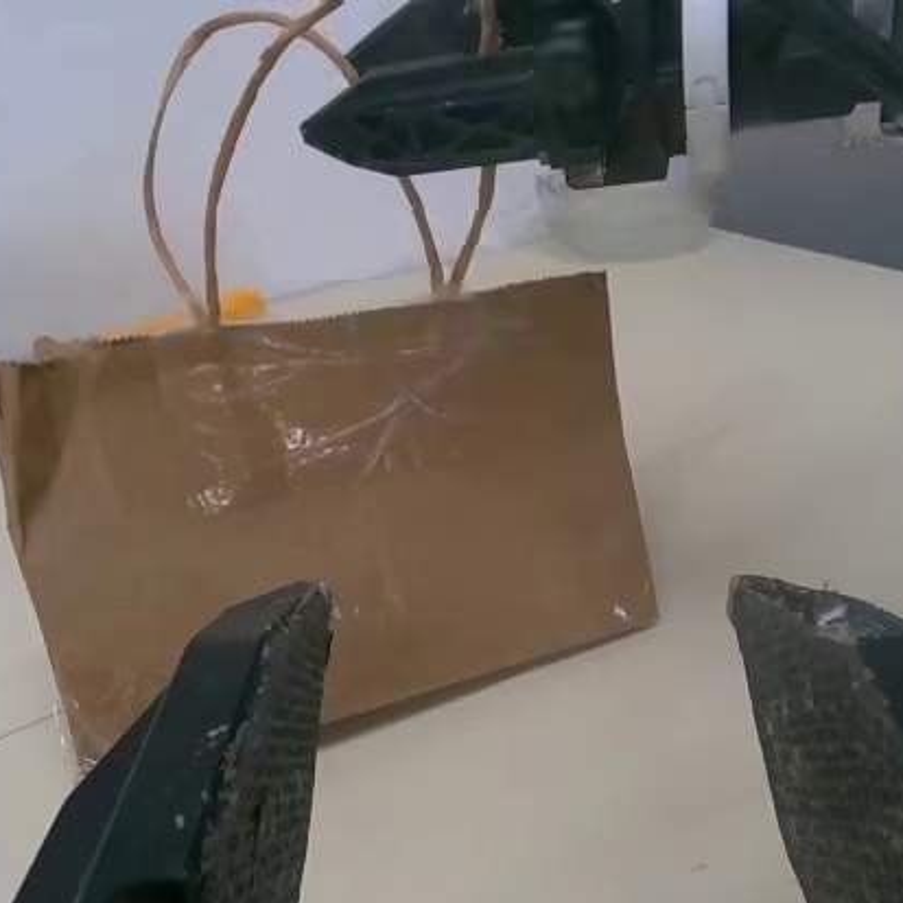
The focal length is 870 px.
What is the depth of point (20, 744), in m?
0.30
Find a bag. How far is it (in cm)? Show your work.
Pixel: (357, 501)
Endpoints: (19, 567), (627, 464)
Size in pixels = sqrt((627 - 19)**2 + (567 - 464)**2) = 617 px
True size ~ 19.4 cm
Distance = focal length * true size / size in pixels = 870 * 19.4 / 617 = 27.4 cm
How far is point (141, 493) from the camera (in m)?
0.25
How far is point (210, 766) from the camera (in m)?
0.07
